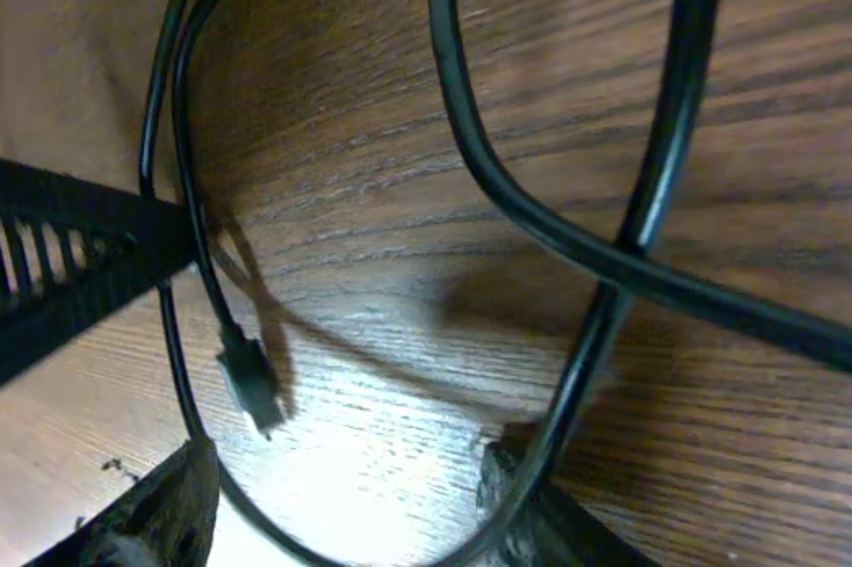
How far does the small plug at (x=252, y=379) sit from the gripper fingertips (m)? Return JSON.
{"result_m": 0.048}
